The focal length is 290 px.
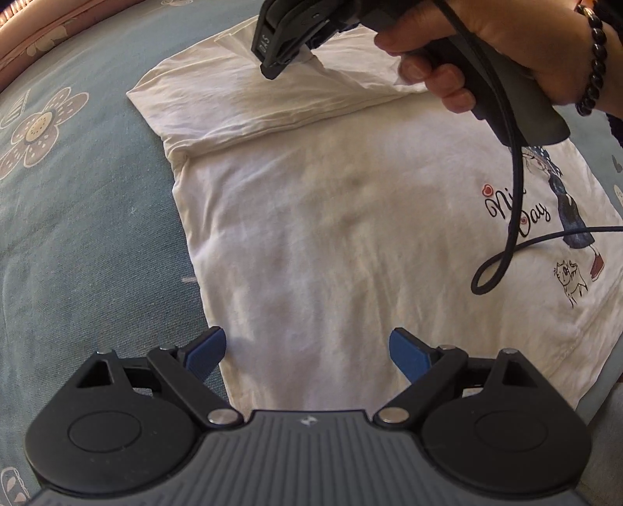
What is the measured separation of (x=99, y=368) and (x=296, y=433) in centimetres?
6.9

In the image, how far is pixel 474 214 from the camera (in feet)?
0.635

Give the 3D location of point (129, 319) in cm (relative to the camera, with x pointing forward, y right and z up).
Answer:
(15.8, -11.5, -3.6)

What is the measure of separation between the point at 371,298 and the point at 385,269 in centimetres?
2.1

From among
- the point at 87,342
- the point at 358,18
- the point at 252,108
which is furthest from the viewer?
the point at 252,108

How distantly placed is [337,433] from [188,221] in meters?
0.159

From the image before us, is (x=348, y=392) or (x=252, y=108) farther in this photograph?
(x=252, y=108)

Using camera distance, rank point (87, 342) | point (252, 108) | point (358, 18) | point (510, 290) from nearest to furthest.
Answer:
point (358, 18), point (87, 342), point (510, 290), point (252, 108)

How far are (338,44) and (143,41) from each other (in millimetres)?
295

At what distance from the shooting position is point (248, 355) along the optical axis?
15.2 cm

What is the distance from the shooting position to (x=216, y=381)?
0.151m

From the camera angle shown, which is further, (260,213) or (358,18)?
(260,213)

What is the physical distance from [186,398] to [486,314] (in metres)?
0.184

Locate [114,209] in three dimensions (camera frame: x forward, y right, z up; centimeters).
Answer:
(18.4, -14.8, 4.0)

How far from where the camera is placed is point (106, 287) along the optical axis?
164 mm

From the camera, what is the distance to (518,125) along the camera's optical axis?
107 millimetres

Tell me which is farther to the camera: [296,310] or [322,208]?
[322,208]

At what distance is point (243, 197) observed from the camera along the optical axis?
0.185 meters

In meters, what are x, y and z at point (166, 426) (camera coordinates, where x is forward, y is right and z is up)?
(0.053, -0.032, -0.037)

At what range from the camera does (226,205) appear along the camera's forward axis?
0.181 m

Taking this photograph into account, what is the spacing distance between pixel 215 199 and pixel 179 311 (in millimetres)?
75

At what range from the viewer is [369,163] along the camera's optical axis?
8.05 inches

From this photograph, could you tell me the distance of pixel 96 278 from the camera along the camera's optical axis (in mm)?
166
